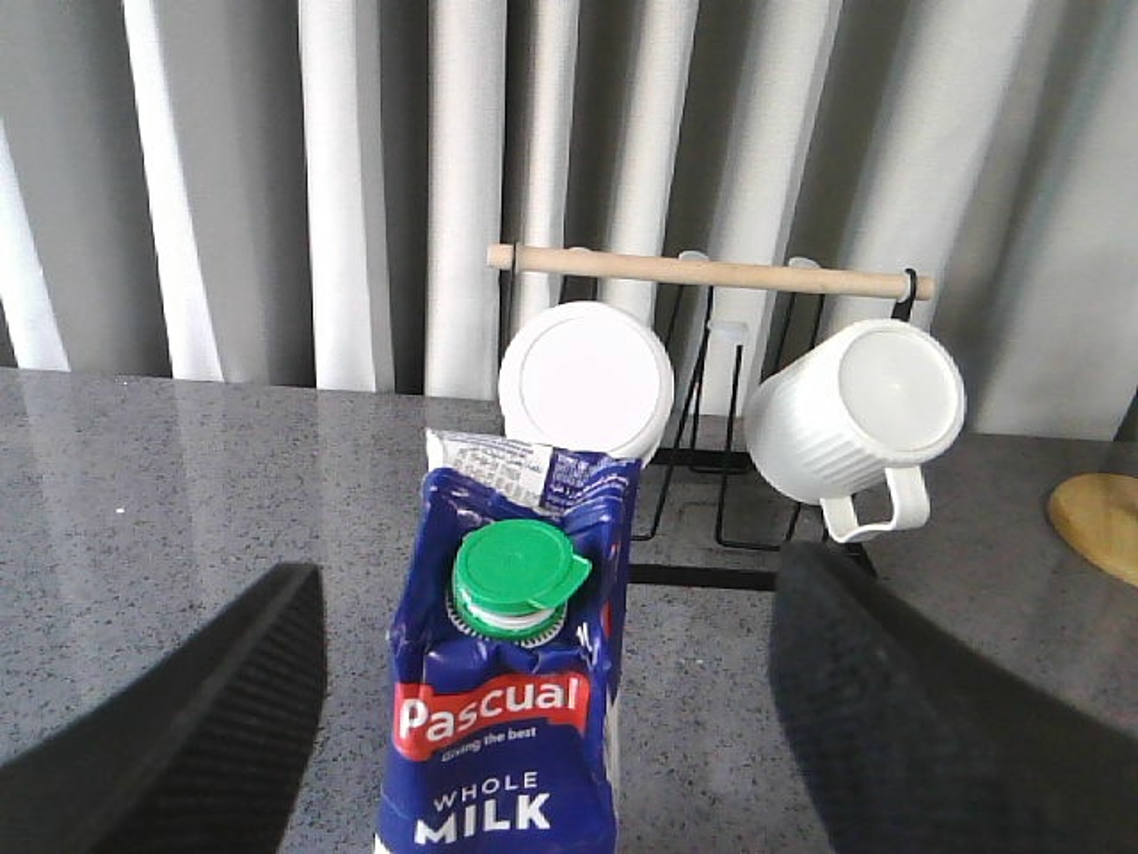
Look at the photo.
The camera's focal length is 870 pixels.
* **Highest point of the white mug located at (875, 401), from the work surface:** 169 mm
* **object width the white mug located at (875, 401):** 112 mm
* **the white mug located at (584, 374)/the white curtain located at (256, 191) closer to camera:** the white mug
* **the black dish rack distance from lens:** 580 mm
